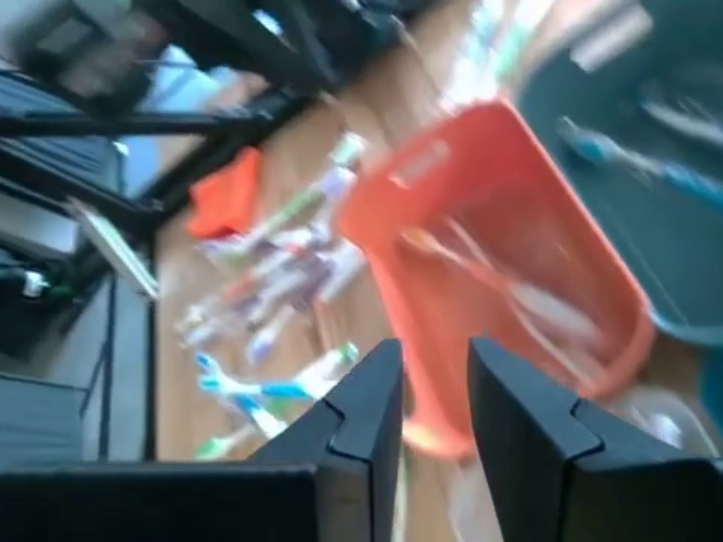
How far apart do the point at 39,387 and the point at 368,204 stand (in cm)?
230.2

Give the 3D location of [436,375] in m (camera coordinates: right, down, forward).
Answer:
(0.052, 0.071, 0.331)

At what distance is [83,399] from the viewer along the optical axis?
225.6 centimetres

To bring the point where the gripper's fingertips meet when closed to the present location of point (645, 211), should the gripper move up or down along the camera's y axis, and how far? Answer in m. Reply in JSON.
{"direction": "up", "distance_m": 0.056}

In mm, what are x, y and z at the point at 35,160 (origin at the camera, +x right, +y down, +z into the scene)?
(-356, -122, 558)

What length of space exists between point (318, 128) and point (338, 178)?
0.311 feet

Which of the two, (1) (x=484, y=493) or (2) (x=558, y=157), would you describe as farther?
(2) (x=558, y=157)

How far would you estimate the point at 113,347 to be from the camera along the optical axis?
2.312 meters

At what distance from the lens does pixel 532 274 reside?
32.8 cm

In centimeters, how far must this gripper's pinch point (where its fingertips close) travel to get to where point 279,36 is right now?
15.8

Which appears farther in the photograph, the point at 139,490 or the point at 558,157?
the point at 558,157

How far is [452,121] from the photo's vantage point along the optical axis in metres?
0.329

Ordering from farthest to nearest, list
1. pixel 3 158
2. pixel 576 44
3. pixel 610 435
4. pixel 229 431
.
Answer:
pixel 3 158, pixel 229 431, pixel 576 44, pixel 610 435

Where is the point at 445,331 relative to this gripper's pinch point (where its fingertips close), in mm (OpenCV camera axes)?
(43, 26, 246)

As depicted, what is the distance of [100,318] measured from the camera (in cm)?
249.6

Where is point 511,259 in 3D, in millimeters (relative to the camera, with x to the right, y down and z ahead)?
(107, -8, 340)

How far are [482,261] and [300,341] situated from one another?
188 mm

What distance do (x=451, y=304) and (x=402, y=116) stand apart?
0.208m

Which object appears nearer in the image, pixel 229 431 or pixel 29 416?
pixel 229 431

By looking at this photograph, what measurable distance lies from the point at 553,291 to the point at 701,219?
0.314 feet

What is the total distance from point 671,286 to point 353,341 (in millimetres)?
237

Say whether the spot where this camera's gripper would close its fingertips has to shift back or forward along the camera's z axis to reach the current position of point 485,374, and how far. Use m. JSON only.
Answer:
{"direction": "back", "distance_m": 0.021}

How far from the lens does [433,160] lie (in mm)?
352

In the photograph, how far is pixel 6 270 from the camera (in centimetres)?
72.9

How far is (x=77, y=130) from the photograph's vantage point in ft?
1.762

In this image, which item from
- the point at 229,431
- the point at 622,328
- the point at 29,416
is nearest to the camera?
the point at 622,328

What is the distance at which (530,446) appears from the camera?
68mm
